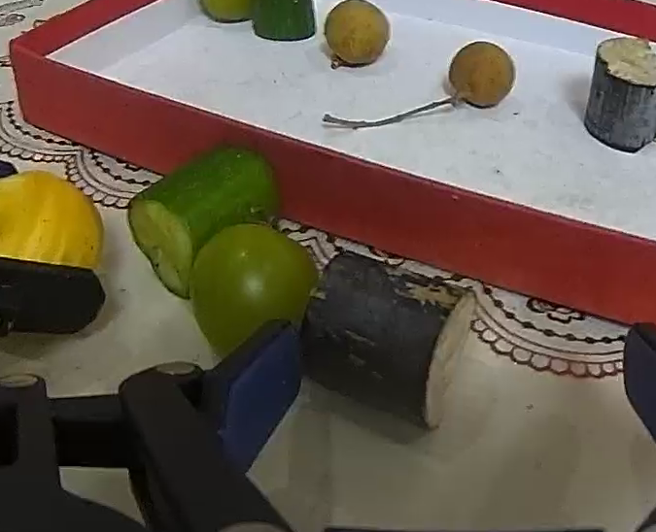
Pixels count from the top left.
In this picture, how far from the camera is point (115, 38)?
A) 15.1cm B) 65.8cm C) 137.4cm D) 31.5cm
D
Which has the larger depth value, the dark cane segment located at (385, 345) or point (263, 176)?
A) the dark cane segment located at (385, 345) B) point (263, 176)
B
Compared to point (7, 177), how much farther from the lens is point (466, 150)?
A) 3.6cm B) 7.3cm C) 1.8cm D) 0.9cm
B
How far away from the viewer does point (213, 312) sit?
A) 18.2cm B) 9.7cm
A
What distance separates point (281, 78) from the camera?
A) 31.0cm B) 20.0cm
A
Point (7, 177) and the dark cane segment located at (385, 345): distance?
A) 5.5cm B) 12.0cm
B
